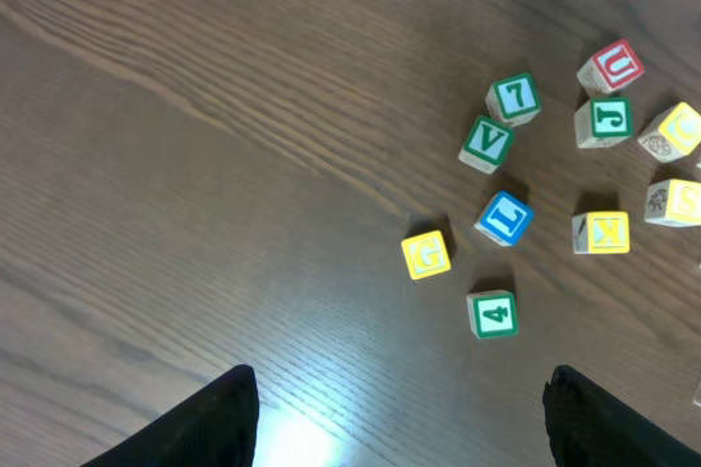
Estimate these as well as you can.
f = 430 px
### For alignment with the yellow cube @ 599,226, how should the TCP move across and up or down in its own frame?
right 148 mm, down 58 mm

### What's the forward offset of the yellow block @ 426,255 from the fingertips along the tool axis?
roughly 207 mm

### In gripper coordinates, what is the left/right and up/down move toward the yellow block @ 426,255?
right 21 mm, down 78 mm

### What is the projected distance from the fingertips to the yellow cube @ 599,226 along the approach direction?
roughly 215 mm

